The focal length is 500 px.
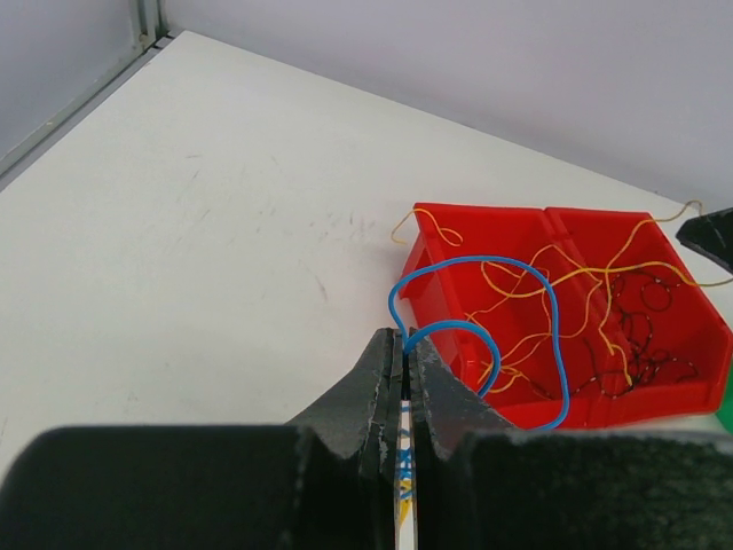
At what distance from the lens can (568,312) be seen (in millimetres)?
370

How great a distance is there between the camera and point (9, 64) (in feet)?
1.52

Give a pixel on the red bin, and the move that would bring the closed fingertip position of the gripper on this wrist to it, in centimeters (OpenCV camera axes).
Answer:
[676, 395], offset (23.1, 7.5, 21.7)

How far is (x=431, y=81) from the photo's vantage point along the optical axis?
0.61m

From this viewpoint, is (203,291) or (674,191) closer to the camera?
(203,291)

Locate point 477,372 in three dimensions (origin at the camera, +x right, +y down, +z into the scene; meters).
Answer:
(0.071, 0.062, 0.311)

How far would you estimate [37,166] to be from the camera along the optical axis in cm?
43.9

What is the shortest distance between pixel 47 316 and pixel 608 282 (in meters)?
0.46

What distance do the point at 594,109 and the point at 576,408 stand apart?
40.3 centimetres

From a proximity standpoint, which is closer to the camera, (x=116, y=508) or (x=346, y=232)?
(x=116, y=508)

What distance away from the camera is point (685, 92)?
1.770 ft

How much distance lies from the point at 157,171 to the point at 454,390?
1.434 ft

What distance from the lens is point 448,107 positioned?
626mm

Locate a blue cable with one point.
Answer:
[455,324]

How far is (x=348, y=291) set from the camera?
419 mm

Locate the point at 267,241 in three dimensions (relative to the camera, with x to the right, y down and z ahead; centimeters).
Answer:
(-8.3, -2.9, 43.6)

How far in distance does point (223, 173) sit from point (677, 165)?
1.793 feet

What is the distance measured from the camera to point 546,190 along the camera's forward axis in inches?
22.48

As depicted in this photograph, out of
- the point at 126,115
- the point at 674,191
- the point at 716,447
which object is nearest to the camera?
the point at 716,447
